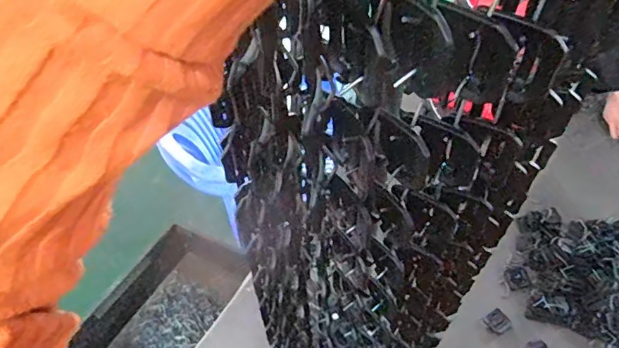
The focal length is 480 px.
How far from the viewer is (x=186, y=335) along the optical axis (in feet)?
3.319

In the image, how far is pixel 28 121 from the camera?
0.310 feet

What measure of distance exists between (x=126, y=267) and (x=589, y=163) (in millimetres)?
1015

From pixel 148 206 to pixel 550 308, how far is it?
83.2cm

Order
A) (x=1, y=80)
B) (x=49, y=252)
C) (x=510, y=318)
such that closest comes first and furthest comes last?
(x=1, y=80) < (x=49, y=252) < (x=510, y=318)

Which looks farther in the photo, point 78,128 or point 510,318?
point 510,318

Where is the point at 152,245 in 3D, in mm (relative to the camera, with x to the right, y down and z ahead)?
(-329, 155, 1075)

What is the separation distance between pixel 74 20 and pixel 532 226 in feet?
3.188

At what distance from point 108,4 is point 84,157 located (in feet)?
0.110

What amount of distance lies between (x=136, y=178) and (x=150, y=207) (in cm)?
6.7

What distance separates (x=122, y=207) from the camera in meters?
1.043

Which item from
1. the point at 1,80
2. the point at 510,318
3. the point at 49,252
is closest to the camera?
the point at 1,80

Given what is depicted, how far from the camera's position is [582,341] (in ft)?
2.516

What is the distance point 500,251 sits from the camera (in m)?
0.894

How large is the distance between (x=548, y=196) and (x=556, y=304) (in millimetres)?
283

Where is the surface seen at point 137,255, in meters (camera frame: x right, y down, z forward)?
(-0.354, 0.174, 1.058)

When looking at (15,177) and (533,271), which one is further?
(533,271)

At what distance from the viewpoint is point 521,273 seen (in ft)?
2.812

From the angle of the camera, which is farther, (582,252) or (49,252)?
(582,252)

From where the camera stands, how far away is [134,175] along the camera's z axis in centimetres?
106.7

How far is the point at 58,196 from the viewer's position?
104 mm

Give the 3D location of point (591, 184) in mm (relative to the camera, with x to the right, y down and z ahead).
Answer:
(612, 22, 977)

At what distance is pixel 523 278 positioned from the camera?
0.850 meters
